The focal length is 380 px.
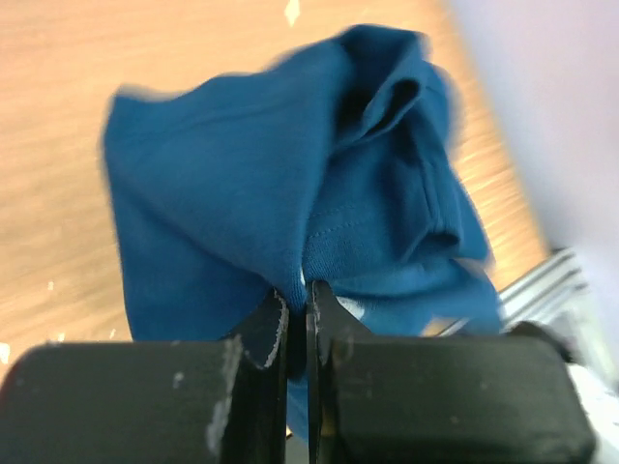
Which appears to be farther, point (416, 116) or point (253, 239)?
point (416, 116)

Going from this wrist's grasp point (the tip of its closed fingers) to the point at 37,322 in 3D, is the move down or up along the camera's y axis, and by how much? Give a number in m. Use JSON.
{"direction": "down", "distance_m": 0.068}

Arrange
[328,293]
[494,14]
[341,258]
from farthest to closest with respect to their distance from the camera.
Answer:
[494,14] > [341,258] > [328,293]

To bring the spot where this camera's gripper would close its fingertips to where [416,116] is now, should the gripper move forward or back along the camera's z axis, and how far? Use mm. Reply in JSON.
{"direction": "forward", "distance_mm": 30}

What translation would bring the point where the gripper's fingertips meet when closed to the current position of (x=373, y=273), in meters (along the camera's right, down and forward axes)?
(0.032, -0.001, 0.021)

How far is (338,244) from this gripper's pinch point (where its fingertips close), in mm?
23

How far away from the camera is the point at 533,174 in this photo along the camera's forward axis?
67.2cm

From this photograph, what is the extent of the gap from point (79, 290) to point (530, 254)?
66.9cm

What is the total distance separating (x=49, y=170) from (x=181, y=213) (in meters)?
0.33

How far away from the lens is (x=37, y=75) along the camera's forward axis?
0.40 meters

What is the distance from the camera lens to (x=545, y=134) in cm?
62.8

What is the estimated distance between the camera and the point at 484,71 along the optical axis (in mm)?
661

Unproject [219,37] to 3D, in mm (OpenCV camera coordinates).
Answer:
(-117, -252, 482)

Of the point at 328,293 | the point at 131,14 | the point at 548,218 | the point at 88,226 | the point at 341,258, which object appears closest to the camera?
the point at 328,293

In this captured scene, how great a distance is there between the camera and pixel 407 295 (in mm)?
185

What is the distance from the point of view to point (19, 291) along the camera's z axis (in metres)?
0.37

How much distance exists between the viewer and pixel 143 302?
172 mm

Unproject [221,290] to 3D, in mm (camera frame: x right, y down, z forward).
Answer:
(-38, 24, 161)

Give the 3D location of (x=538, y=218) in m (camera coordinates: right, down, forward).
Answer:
(0.406, -0.027, 0.671)

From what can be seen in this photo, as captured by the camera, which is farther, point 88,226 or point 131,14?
point 131,14

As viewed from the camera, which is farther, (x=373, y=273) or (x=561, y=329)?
(x=561, y=329)

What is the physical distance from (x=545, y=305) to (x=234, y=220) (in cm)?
67.5

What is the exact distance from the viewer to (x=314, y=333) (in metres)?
0.09

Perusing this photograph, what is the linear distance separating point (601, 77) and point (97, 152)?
0.67 meters

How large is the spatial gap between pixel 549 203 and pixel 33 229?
764 mm

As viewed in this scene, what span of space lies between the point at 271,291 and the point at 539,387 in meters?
0.10

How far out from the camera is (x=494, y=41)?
0.64m
